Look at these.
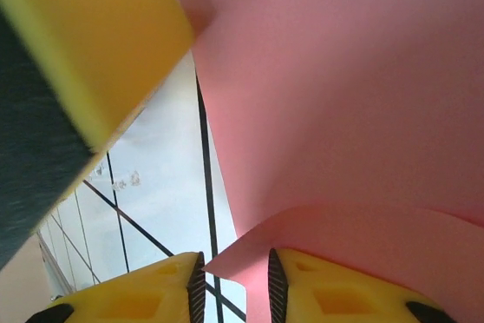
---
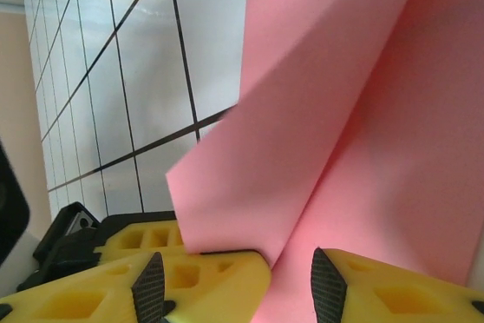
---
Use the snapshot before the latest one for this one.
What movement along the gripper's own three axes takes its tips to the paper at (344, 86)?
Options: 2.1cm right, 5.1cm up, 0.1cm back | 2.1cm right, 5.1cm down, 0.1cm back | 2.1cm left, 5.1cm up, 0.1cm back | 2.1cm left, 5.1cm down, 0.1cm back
2.1cm right, 5.1cm up, 0.1cm back

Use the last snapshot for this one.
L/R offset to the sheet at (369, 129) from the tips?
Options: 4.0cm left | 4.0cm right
4.0cm right

